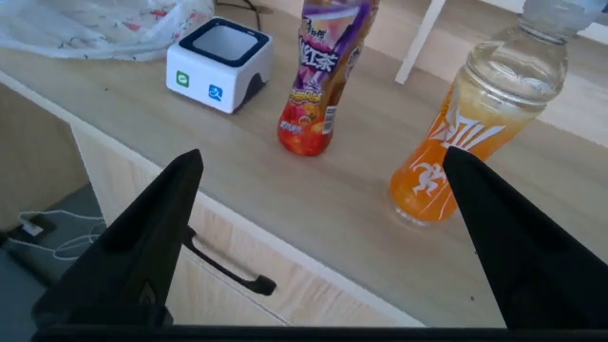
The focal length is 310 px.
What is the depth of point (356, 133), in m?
0.423
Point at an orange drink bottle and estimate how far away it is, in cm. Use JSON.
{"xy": [476, 119], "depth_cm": 23.6}
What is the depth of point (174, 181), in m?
0.098
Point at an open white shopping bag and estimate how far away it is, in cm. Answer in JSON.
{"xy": [85, 28], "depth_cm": 46.4}
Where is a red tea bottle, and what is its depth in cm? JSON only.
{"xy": [318, 76], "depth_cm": 29.4}
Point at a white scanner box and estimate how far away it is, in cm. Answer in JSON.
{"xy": [218, 64], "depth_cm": 36.3}
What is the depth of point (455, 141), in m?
0.252
